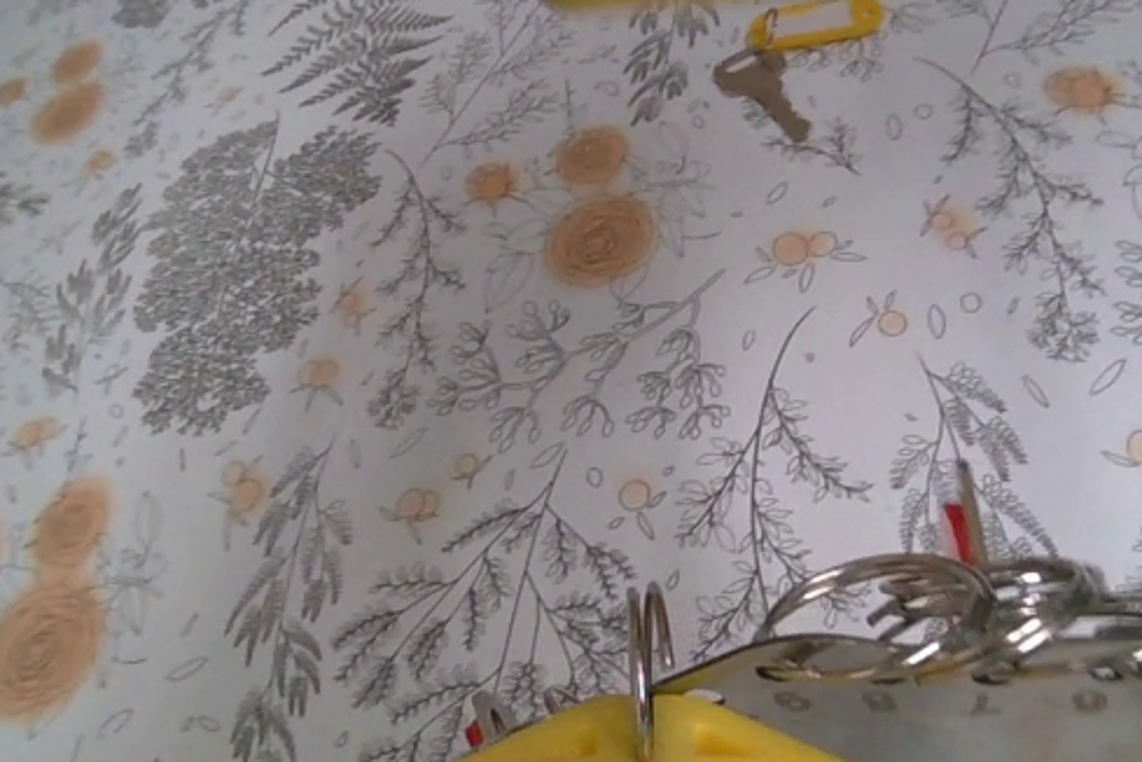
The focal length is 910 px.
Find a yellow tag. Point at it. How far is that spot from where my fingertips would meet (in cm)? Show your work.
Where the fingertips would meet: at (644, 741), depth ≈ 9.4 cm
Yellow tag: at (811, 24), depth ≈ 33.6 cm
Forward = object depth − fingertip depth = 33.6 − 9.4 = 24.2 cm
Right of the fingertips ≈ 6.7 cm
Down from the fingertips ≈ -17.7 cm
Straight-line distance = √(forward² + right² + down²) = √(24.2² + 6.7² + (-17.7)²) = 30.7 cm
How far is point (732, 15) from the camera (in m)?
0.351
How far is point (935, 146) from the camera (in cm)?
29.4
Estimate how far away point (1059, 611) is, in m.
0.101
